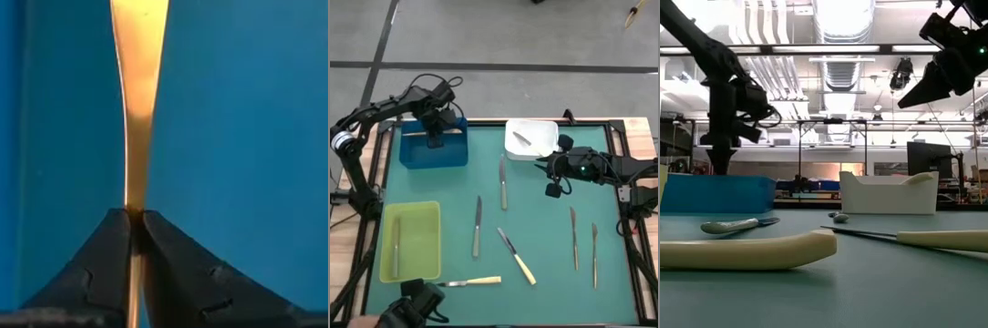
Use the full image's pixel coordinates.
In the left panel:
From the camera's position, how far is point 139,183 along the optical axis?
10.1cm

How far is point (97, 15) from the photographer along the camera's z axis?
5.64 inches

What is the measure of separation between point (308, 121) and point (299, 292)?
0.249 feet

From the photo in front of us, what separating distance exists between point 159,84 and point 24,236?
90 mm

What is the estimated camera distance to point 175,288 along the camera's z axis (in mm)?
72

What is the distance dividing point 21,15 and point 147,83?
2.93 inches

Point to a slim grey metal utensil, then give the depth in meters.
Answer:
(134,77), 0.095 meters

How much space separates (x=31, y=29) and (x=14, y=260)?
103 mm

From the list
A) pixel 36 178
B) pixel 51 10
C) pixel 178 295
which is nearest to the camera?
pixel 178 295

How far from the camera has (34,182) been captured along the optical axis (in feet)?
0.543

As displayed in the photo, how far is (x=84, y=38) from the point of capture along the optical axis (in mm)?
146

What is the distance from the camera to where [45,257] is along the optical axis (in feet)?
0.586

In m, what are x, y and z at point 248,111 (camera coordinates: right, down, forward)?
(0.031, -0.020, 0.156)

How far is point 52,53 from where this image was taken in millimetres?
148

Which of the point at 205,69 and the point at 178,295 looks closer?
the point at 178,295

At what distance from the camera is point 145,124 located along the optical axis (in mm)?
98

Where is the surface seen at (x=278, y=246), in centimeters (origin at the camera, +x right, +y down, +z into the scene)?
(4.6, 3.4, 17.6)

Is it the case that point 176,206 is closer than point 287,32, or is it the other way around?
point 287,32
